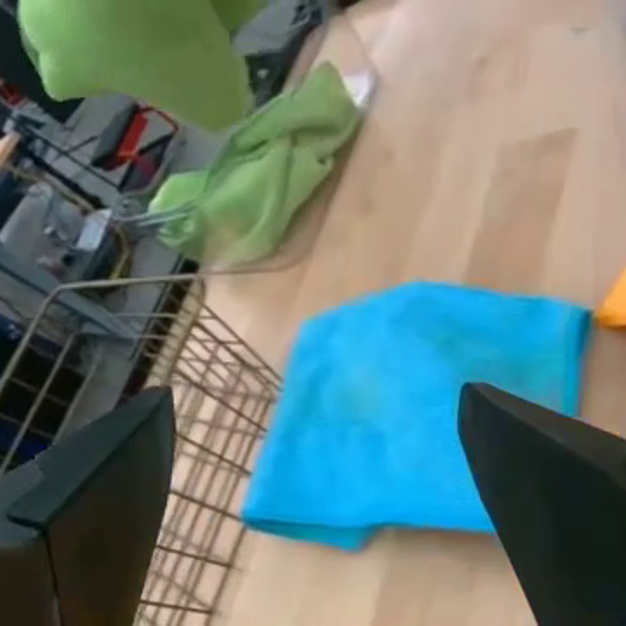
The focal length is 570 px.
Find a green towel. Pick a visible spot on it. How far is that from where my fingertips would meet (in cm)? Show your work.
Where the fingertips would meet: at (314, 417), depth ≈ 11.0 cm
Green towel: at (244, 197), depth ≈ 47.7 cm
Ahead = object depth - fingertip depth = 47.7 - 11.0 = 36.7 cm
Right of the fingertips ≈ -2.5 cm
Down from the fingertips ≈ -12.2 cm
Distance = √(ahead² + right² + down²) = √(36.7² + (-2.5)² + (-12.2)²) = 38.8 cm
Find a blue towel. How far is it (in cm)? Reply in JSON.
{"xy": [359, 470], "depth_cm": 29.6}
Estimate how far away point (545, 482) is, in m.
0.079
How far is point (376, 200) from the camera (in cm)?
44.9
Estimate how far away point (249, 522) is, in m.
0.331
